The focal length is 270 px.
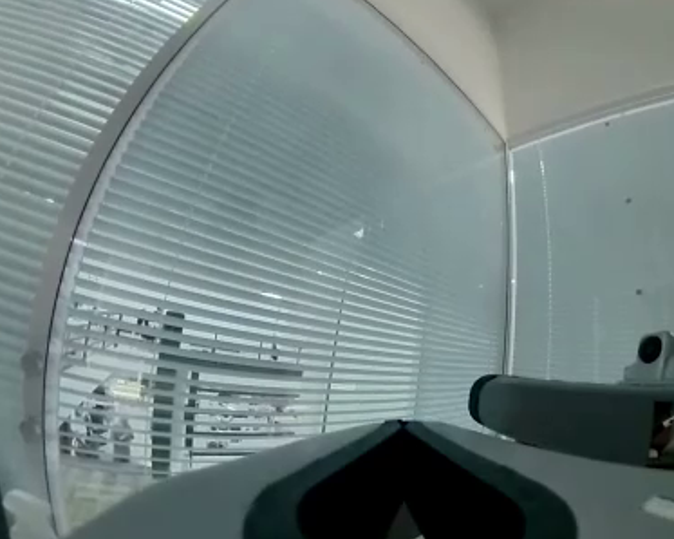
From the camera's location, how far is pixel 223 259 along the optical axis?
45.5cm

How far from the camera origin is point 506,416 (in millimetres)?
87

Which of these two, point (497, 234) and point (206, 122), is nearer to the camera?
point (206, 122)

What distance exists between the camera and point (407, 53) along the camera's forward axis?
790mm

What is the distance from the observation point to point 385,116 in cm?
69.2

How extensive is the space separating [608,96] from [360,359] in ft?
4.912

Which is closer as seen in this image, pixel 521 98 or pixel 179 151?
pixel 179 151

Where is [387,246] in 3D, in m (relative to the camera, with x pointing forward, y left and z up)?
(0.640, -0.118, 0.055)

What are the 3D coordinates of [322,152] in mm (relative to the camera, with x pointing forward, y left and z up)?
(577, 37, 250)

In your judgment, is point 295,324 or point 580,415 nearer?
point 580,415

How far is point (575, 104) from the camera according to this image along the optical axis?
0.861 meters

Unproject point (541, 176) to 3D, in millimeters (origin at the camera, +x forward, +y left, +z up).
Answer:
(953, -868, 435)

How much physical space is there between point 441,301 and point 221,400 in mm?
585

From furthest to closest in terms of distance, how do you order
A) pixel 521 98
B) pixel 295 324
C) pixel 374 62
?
1. pixel 521 98
2. pixel 374 62
3. pixel 295 324

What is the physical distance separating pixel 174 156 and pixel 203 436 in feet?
1.474

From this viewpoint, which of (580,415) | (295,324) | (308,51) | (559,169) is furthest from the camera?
(559,169)

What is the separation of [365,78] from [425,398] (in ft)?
2.896

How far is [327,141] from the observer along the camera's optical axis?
0.587 meters

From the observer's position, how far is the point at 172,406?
379 millimetres

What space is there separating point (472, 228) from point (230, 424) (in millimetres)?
872

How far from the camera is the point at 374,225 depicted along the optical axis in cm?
62.8

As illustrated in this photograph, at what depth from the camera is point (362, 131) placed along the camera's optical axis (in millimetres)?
643

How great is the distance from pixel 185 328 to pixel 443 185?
76.5 centimetres
